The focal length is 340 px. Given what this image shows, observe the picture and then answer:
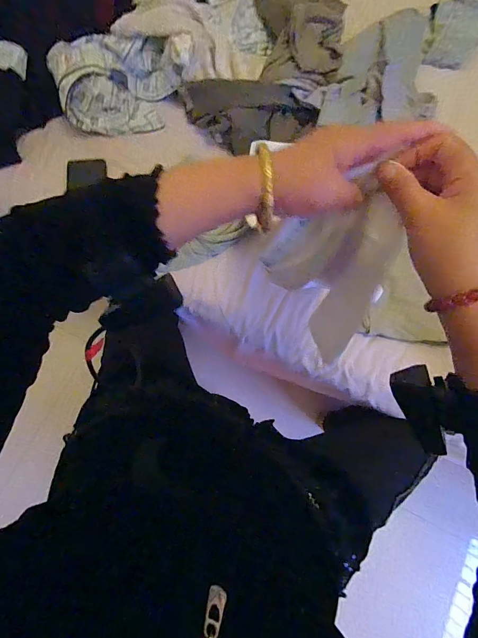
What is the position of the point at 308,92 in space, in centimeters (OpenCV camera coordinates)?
(14.3, -46.7, 70.1)

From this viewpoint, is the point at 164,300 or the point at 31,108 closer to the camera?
the point at 164,300

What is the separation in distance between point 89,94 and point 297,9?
46.9cm

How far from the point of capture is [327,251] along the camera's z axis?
31.4 centimetres

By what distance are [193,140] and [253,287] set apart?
364 mm

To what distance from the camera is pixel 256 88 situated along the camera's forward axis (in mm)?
698

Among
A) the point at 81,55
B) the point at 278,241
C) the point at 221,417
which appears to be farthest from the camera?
the point at 81,55

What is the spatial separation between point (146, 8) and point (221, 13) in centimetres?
17.8

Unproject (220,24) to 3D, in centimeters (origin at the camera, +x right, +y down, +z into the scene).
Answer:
(-4.0, -63.7, 73.6)

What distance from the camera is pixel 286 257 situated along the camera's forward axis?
324mm

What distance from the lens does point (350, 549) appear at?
46.1cm

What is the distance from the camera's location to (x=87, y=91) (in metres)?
0.652

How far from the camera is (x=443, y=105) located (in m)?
0.768

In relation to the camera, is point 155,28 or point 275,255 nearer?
point 275,255

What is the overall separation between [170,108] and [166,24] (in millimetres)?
178

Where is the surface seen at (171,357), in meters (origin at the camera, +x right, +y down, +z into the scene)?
(-0.101, 0.057, 0.506)

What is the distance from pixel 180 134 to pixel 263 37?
1.032 ft

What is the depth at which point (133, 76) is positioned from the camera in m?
0.711

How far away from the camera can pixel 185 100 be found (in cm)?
70.8

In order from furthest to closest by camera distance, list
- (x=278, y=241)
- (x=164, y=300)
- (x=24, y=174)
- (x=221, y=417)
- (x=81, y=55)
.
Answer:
(x=24, y=174) > (x=81, y=55) > (x=221, y=417) > (x=164, y=300) > (x=278, y=241)

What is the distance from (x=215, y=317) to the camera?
0.649 meters

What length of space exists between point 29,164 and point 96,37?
0.926ft
